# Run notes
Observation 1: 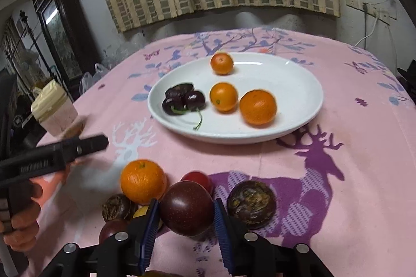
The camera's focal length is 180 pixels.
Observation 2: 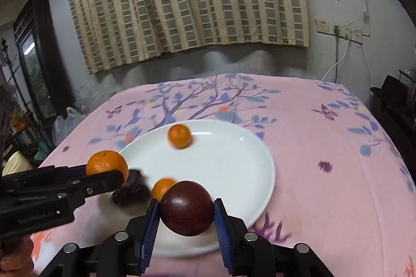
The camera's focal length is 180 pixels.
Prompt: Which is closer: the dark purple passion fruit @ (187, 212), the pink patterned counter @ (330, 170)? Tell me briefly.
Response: The dark purple passion fruit is closer.

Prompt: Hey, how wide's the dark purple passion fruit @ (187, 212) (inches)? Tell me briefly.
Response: 1.5 in wide.

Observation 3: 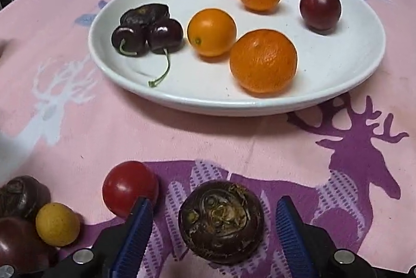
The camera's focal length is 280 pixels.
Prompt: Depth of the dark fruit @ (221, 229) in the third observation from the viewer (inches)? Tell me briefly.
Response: It's about 4.8 in away.

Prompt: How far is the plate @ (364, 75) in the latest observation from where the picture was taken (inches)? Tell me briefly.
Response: Roughly 6.1 in from the viewpoint.

